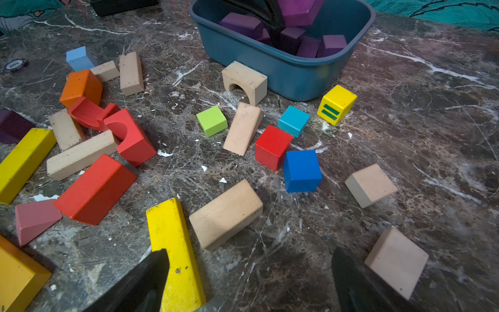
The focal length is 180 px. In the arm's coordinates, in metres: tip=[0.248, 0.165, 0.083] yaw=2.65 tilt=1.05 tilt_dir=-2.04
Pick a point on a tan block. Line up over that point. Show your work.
Tan block: at (232, 210)
Where the gripper would land: (250, 270)
Gap right in the image ≈ -0.015 m
Gap up in the image ≈ 0.039 m
Image right, in the arm's axes = (cos(yaw), sin(yaw)) = (cos(2.65), sin(2.65)) = (-0.882, 0.472)
Image up, in the arm's axes = (-sin(yaw), cos(yaw)) = (-0.472, -0.882)
Move = gap right × image right + gap up × image up = -0.015 × (-0.882, 0.472) + 0.039 × (-0.472, -0.882) = (-0.005, -0.041) m
Target = tip + move = (0.248, 0.165) + (-0.005, -0.041) = (0.243, 0.124) m
Distance to move = √((-0.005)² + (-0.041)²) = 0.041 m
Lined up before moving (within 0.02 m)? 0.041 ≥ 0.02, so no
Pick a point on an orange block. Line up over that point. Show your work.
Orange block: at (84, 85)
Where the gripper would land: (250, 270)
Gap right in the image ≈ -0.234 m
Gap up in the image ≈ 0.206 m
Image right, in the arm's axes = (cos(yaw), sin(yaw)) = (cos(2.65), sin(2.65)) = (-0.882, 0.472)
Image up, in the arm's axes = (-sin(yaw), cos(yaw)) = (-0.472, -0.882)
Move = gap right × image right + gap up × image up = -0.234 × (-0.882, 0.472) + 0.206 × (-0.472, -0.882) = (0.109, -0.292) m
Target = tip + move = (0.248, 0.165) + (0.109, -0.292) = (0.357, -0.127) m
Distance to move = √(0.109² + (-0.292)²) = 0.312 m
Lined up before moving (within 0.02 m)? 0.312 ≥ 0.02, so no
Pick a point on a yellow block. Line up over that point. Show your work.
Yellow block: at (184, 298)
Where the gripper would land: (250, 270)
Gap right in the image ≈ -0.051 m
Gap up in the image ≈ -0.018 m
Image right, in the arm's axes = (cos(yaw), sin(yaw)) = (cos(2.65), sin(2.65)) = (-0.882, 0.472)
Image up, in the arm's axes = (-sin(yaw), cos(yaw)) = (-0.472, -0.882)
Move = gap right × image right + gap up × image up = -0.051 × (-0.882, 0.472) + (-0.018) × (-0.472, -0.882) = (0.053, -0.008) m
Target = tip + move = (0.248, 0.165) + (0.053, -0.008) = (0.301, 0.157) m
Distance to move = √(0.053² + (-0.008)²) = 0.054 m
Lined up before moving (within 0.02 m)? 0.054 ≥ 0.02, so no
